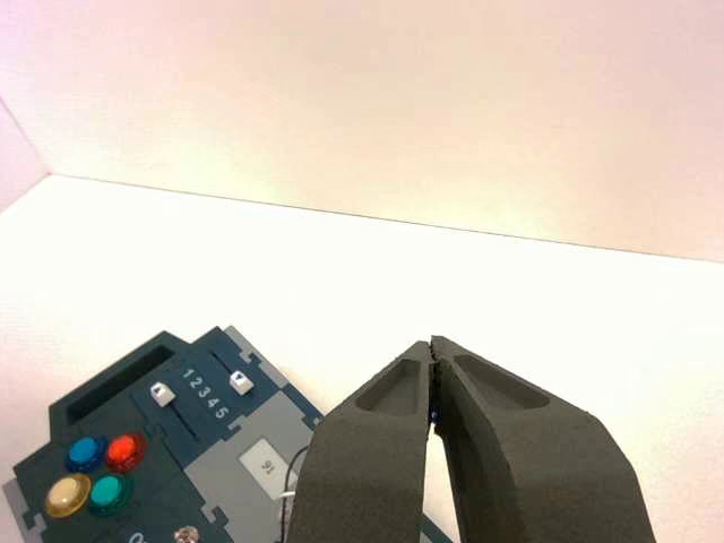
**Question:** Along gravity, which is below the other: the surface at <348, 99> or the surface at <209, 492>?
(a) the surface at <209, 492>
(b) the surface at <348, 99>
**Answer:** (a) the surface at <209, 492>

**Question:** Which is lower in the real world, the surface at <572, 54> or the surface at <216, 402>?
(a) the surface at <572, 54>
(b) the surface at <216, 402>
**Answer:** (b) the surface at <216, 402>

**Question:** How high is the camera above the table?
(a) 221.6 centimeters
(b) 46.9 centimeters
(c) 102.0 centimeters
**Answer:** (b) 46.9 centimeters

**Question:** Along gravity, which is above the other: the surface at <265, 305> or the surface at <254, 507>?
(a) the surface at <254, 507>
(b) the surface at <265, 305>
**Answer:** (a) the surface at <254, 507>

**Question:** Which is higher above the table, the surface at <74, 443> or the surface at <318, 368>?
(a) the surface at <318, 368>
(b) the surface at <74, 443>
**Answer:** (b) the surface at <74, 443>

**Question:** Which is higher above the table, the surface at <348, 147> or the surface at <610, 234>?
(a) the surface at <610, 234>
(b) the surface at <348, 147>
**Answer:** (b) the surface at <348, 147>

